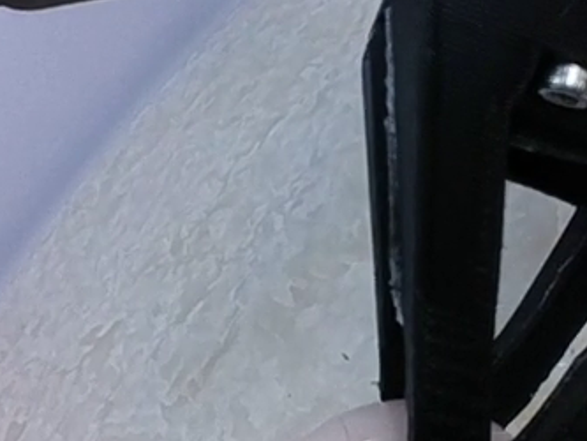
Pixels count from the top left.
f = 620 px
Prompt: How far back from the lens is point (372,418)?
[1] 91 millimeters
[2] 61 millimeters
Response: [1] 91 millimeters

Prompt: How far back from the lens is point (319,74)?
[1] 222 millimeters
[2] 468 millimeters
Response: [2] 468 millimeters

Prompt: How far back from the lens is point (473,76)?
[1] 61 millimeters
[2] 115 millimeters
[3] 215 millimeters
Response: [1] 61 millimeters

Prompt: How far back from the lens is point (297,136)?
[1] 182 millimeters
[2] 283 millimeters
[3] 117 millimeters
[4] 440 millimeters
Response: [4] 440 millimeters

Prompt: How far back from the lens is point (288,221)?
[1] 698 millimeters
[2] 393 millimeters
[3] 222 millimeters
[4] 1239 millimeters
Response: [2] 393 millimeters

